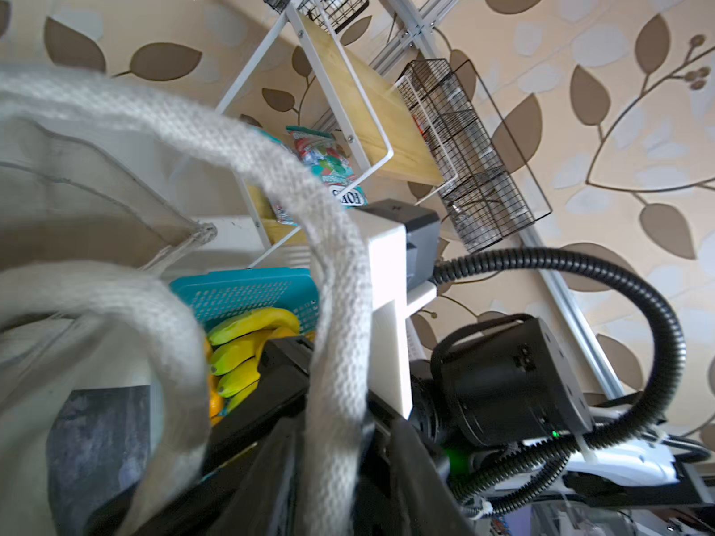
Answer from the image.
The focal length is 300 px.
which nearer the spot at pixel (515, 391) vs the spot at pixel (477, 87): the spot at pixel (515, 391)
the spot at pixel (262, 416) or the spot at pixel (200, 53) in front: the spot at pixel (262, 416)
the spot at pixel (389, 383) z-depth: 0.123 m
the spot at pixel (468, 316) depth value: 0.762 m
